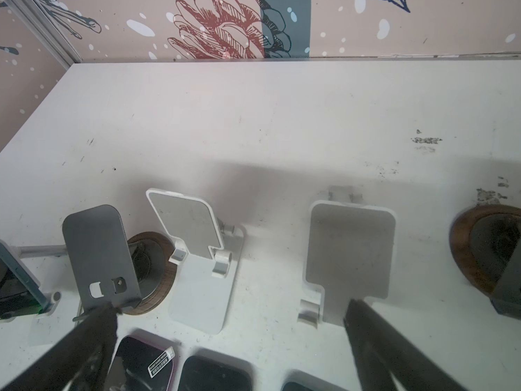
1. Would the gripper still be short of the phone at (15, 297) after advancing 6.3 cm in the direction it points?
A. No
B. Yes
B
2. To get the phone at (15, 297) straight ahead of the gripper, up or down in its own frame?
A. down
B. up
A
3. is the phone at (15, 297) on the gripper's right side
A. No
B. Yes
A
